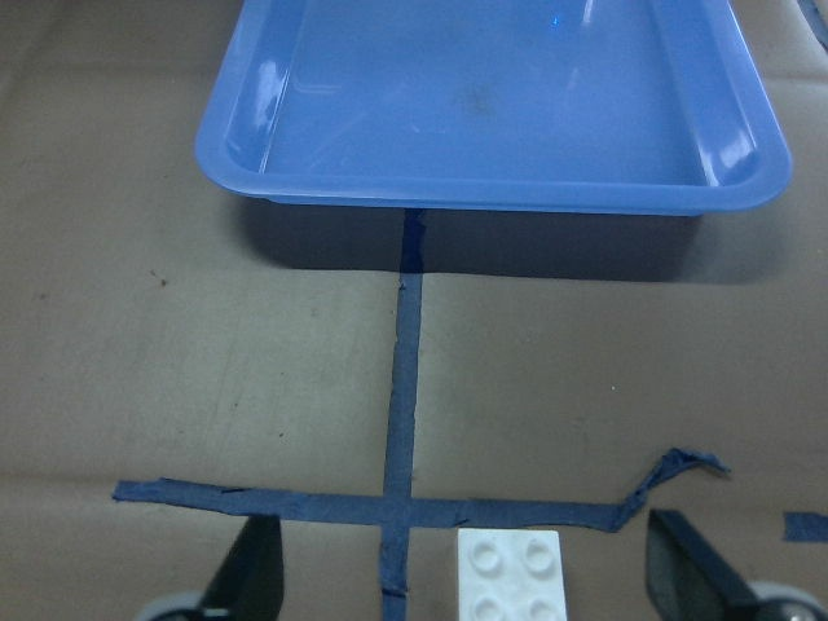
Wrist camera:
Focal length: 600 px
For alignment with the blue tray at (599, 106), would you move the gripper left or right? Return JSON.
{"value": "right"}
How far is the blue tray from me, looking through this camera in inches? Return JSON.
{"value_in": 12.8}
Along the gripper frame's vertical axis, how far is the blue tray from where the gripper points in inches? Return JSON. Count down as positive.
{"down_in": -6.0}
